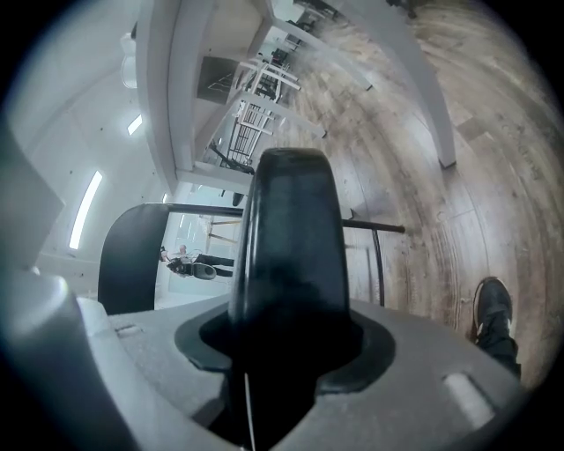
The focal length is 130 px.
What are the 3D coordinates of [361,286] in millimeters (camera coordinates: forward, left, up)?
(498, -337, -262)

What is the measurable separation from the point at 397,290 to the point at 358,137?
776mm

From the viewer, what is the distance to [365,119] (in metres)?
0.567

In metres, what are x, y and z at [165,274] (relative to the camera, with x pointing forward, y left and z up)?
(3.695, 4.289, -1.745)

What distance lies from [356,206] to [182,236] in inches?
227.69

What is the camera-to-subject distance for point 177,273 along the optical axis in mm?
1763

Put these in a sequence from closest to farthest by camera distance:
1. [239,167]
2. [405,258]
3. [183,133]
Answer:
[183,133], [405,258], [239,167]

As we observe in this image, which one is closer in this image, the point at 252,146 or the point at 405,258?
the point at 405,258

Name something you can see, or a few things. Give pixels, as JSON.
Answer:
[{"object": "thicker seat", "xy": [286, 230]}, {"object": "backrest", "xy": [133, 256]}, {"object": "frame bar", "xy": [379, 228]}]

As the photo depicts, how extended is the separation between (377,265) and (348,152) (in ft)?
2.063

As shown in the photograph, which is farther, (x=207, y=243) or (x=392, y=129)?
(x=207, y=243)

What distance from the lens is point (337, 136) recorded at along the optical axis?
77.5 centimetres

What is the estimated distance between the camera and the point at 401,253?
0.383 metres

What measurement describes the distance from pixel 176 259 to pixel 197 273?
1.409ft

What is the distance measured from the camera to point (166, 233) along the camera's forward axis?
4.186 meters

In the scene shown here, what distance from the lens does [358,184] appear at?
60.3cm

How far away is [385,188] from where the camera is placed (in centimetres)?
47.1

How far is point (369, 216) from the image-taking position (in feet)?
1.736
